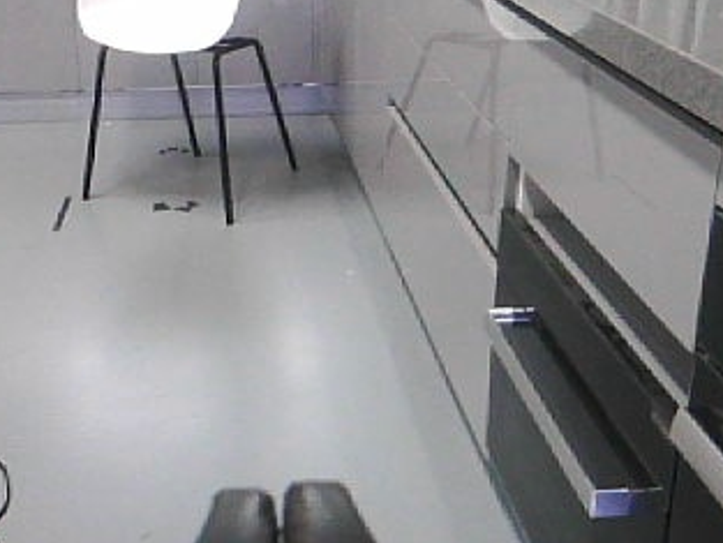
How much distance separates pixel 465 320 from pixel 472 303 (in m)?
0.081

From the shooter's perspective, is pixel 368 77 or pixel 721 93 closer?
pixel 721 93

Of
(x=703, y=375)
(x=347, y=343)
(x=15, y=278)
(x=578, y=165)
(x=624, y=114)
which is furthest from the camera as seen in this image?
(x=15, y=278)

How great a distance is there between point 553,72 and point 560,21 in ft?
0.301

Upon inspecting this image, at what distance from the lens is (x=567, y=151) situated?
1246 mm

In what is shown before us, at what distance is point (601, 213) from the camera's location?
115.3 centimetres

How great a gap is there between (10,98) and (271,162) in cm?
103.9

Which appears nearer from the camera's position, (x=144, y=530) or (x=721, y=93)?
(x=721, y=93)

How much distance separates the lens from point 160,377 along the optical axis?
2166 mm

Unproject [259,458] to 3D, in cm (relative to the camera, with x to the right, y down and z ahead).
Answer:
(-17.0, 31.5, 190.6)

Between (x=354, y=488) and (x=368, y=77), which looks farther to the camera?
(x=368, y=77)

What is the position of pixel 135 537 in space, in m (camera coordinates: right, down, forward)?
(-0.338, 0.397, 1.686)

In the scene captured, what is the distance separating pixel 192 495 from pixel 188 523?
7.5 cm

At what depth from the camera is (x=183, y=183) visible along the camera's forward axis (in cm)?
324.5

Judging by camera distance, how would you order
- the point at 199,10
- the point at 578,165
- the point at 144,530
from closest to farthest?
1. the point at 578,165
2. the point at 144,530
3. the point at 199,10

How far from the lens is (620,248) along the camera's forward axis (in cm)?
110.4

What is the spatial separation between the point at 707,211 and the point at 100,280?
1913 millimetres

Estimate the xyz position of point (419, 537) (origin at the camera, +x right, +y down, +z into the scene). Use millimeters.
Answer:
(85, 397, 1714)

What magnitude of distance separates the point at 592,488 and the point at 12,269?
6.080 ft

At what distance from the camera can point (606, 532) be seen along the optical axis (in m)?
1.223

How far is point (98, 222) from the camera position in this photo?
295.2 centimetres

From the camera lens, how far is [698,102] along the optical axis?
2.855 feet

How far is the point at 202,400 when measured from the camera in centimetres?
208.2
